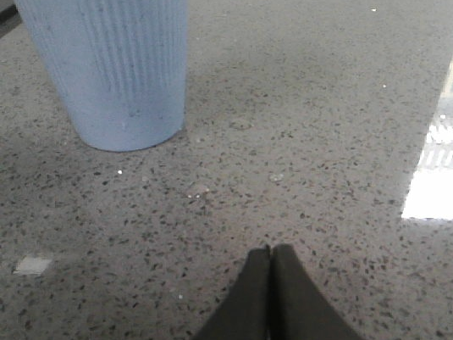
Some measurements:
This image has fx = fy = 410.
1. Identify whether the pale blue cup at (106,51) is left or right of the gripper in the image. Use a full sentence.
In this image, the pale blue cup at (106,51) sits on the gripper's left.
2. How far into the scene is the pale blue cup at (106,51), counting from the camera? Use a full sentence.
From the viewpoint of this photo, the pale blue cup at (106,51) is 16.8 centimeters away.
3. The pale blue cup at (106,51): how far above or below the gripper axis, as the wrist camera sees it? Use a full sentence.
Viewed through the wrist-mounted camera, the pale blue cup at (106,51) is displaced vertically from the gripper's boresight by 5.5 centimeters up.
